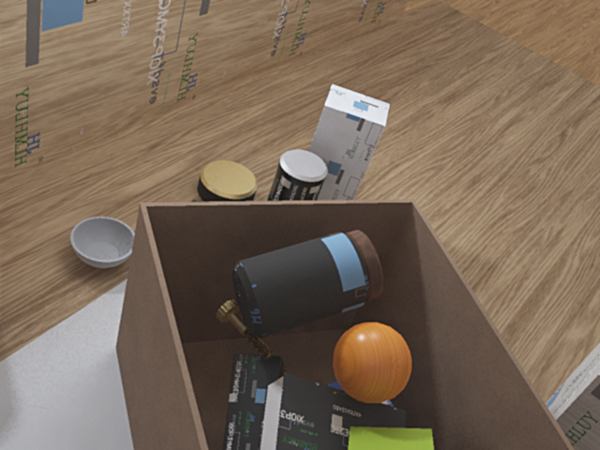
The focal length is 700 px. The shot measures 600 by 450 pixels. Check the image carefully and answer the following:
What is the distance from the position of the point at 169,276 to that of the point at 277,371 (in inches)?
6.24

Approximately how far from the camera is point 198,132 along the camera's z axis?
1.133 metres

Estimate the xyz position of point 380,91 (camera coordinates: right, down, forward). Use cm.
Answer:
(15.9, -26.5, 140.4)

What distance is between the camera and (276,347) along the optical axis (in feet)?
2.778

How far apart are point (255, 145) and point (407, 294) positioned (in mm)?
466

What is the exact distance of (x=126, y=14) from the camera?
106.1 cm

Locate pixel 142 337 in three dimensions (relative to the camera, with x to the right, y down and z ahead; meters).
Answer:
(-0.148, 0.106, 0.651)

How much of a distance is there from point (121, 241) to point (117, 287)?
0.070 m

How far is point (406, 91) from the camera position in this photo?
56.45 inches

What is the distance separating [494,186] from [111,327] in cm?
74.7

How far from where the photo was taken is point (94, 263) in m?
0.837

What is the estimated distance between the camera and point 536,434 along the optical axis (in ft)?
1.985

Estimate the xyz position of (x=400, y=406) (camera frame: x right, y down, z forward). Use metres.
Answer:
(0.113, 0.204, 0.796)

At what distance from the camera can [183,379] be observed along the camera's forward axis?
51.9 cm

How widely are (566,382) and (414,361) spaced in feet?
0.672

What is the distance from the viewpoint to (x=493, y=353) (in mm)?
652

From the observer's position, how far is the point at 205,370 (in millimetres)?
793

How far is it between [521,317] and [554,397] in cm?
18.5
